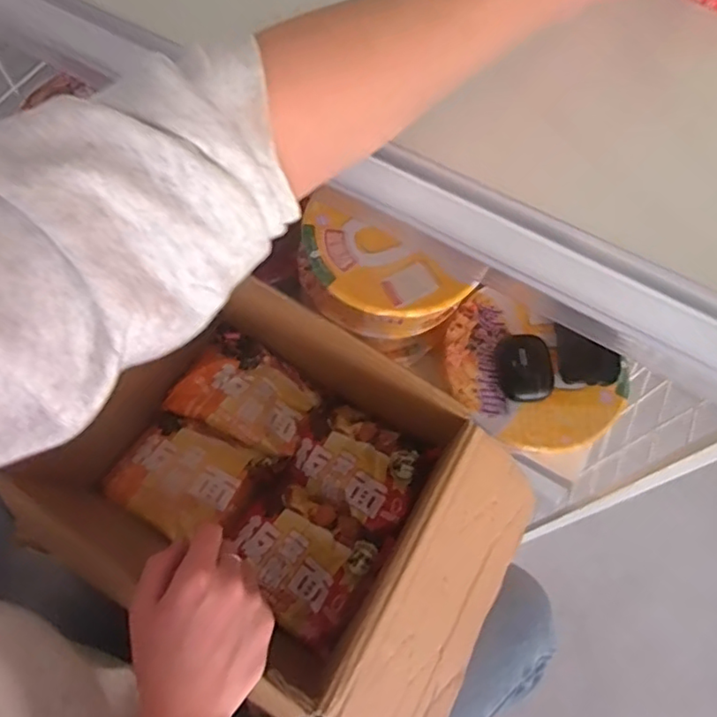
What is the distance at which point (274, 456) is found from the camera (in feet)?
2.145

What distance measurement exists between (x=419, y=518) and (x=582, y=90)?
352 millimetres

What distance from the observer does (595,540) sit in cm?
106.7

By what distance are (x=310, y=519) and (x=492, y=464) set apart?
0.216m

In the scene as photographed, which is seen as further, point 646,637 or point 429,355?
point 646,637

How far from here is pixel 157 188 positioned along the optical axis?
0.197 meters

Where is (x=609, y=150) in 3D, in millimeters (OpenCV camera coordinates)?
(201, -166, 460)

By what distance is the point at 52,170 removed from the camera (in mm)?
181

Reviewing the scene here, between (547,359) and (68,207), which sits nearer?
(68,207)

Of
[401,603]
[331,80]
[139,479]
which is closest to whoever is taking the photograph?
[331,80]

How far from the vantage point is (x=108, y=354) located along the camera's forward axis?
0.201 metres

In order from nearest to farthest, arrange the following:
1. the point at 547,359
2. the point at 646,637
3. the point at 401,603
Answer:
the point at 401,603 → the point at 547,359 → the point at 646,637

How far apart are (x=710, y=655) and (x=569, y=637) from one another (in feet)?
0.804

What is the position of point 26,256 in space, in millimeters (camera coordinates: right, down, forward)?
(-101, -31, 182)

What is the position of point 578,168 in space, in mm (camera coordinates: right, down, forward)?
(180, -156, 473)

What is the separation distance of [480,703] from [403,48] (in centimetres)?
46.3

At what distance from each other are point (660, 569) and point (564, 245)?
0.929m

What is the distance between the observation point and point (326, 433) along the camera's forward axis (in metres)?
0.646

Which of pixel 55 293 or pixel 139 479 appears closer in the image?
pixel 55 293

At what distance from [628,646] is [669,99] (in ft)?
3.051

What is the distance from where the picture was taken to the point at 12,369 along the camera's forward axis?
180 mm

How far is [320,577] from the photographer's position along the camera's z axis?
581 mm

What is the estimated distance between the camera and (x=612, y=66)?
439 millimetres
